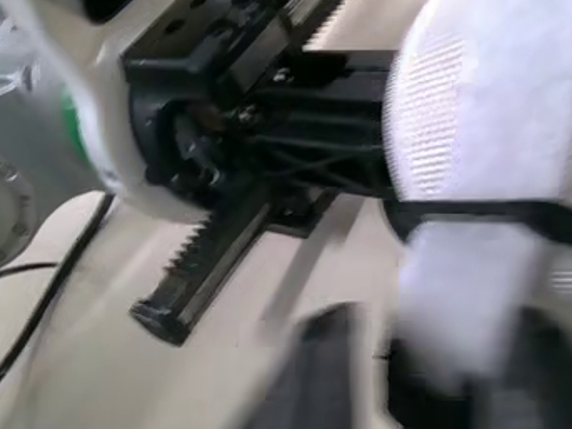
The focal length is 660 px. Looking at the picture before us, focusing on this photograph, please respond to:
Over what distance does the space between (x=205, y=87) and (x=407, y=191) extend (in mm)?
64

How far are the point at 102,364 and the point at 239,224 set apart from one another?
153 mm

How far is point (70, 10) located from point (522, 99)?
0.347ft

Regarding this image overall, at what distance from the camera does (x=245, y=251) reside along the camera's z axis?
16.2cm

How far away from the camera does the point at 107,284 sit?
0.319 m

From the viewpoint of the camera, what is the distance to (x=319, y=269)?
0.719 ft

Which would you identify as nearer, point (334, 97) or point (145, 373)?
point (334, 97)

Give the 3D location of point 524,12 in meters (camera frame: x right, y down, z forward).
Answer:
(0.032, -0.027, 0.085)

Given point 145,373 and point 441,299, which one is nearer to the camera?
point 441,299

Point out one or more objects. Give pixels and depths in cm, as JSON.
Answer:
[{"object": "white strap", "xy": [481, 249], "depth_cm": 9.0}]

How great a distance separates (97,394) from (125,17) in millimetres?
168

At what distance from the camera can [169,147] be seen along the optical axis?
16.8cm

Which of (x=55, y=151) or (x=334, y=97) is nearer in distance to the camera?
(x=334, y=97)

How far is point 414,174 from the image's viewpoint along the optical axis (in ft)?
0.319

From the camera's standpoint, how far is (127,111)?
0.165 m

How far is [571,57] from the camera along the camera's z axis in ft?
0.268

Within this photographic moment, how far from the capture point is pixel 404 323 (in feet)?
0.312

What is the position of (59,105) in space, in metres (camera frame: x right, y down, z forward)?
(-0.062, -0.029, 0.191)
